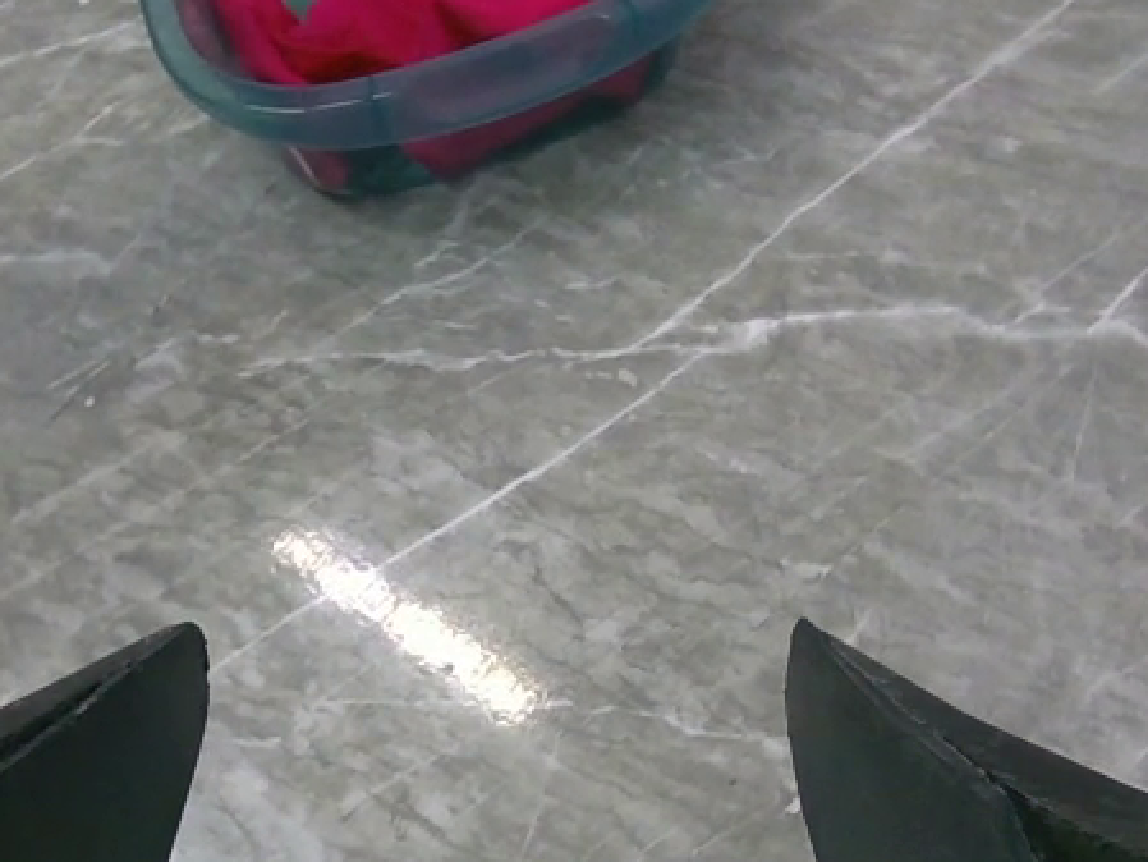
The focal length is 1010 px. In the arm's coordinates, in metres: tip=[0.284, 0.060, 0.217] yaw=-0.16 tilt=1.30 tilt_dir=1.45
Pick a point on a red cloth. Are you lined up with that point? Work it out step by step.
Red cloth: pixel (395, 6)
Spot straight below the gripper: (588, 835)
Error right in the image ≈ -0.082 m
Error up in the image ≈ 0.371 m
Image right, in the arm's axes = (cos(yaw), sin(yaw)) = (cos(-0.16), sin(-0.16)) = (0.987, -0.159)
Image up, in the arm's axes = (-sin(yaw), cos(yaw)) = (0.159, 0.987)
Move = error right × image right + error up × image up = -0.082 × (0.987, -0.159) + 0.371 × (0.159, 0.987) = (-0.022, 0.379) m
Goal = tip + move = (0.284, 0.060) + (-0.022, 0.379) = (0.262, 0.439) m
Length of the move = √((-0.022)² + 0.379²) = 0.380 m
Lined up (within 0.02 m)? 0.380 ≥ 0.02, so no
